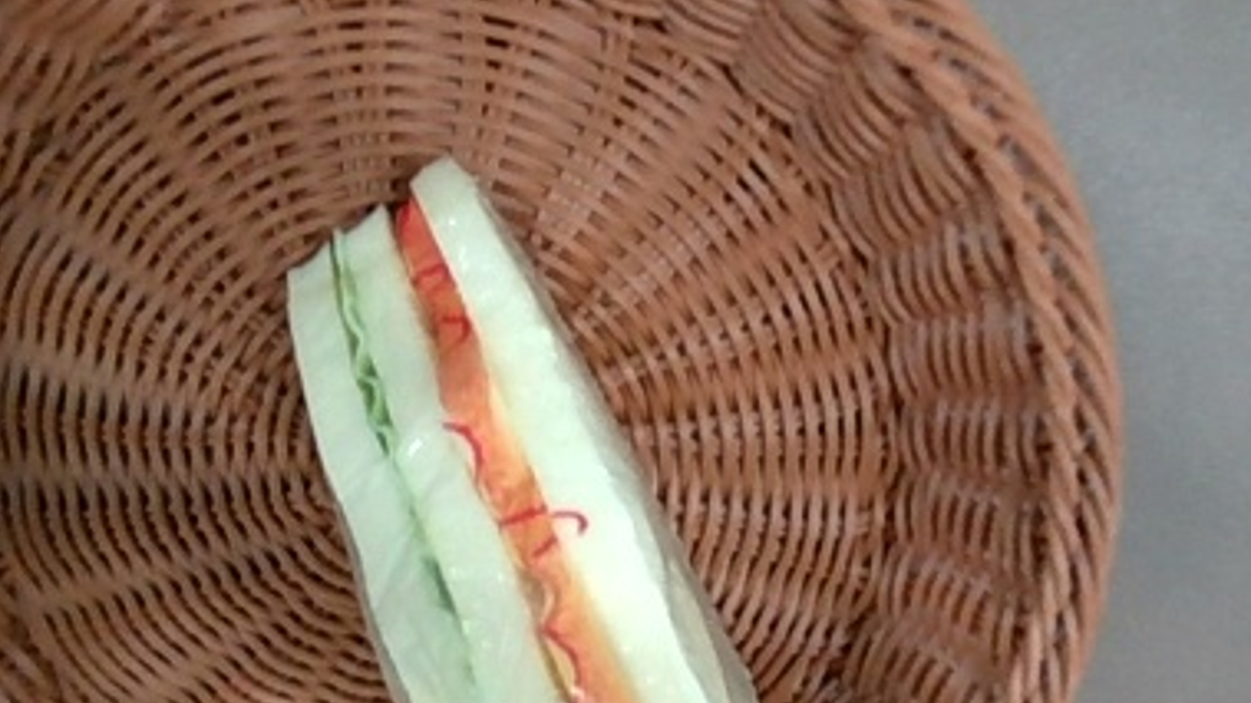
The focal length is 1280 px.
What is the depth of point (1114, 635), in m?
0.34
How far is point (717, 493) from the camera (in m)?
0.30
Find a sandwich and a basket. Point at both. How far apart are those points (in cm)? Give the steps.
Sandwich: pixel (526, 602), depth ≈ 21.5 cm
Basket: pixel (14, 473), depth ≈ 29.4 cm
Gap across the image ≈ 12.9 cm
Depth gap = 29.4 - 21.5 = 7.9 cm
Total distance = sqrt(gap across the image^2 + depth gap^2) = sqrt(12.9^2 + 7.9^2) = 15.1 cm
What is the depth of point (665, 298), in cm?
29.1
